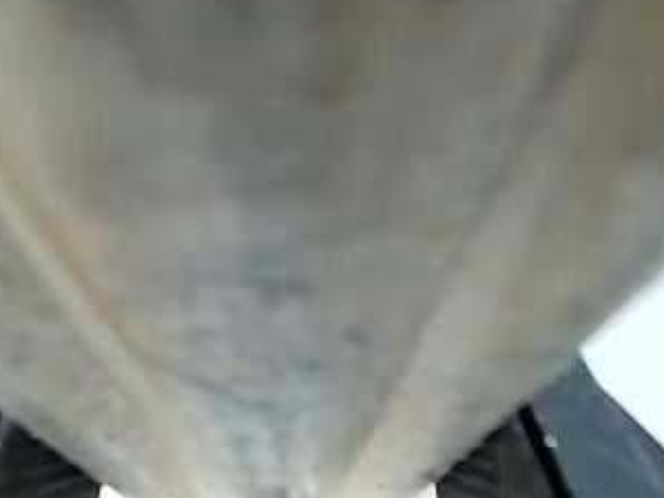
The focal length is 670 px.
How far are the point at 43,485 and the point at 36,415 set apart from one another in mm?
11

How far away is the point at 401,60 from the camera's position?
3.3cm

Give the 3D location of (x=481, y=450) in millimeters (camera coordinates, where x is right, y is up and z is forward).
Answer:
(15, -21, 71)

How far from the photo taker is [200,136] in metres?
0.035

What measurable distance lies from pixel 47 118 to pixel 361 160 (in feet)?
0.056

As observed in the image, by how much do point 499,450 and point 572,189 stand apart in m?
0.035

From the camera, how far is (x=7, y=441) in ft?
0.198

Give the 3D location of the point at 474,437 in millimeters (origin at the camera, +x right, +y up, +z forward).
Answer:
(15, -19, 70)

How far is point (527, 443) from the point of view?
63 mm

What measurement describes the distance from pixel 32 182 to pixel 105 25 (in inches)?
0.45

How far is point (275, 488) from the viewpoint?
0.243 feet

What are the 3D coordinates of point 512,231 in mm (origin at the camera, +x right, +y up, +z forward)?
(12, 1, 44)

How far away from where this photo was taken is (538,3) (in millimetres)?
32

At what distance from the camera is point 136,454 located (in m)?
0.069

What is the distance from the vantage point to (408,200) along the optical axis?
0.133ft

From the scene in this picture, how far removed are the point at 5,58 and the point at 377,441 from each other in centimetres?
5.0

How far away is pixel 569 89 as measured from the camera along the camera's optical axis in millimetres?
36
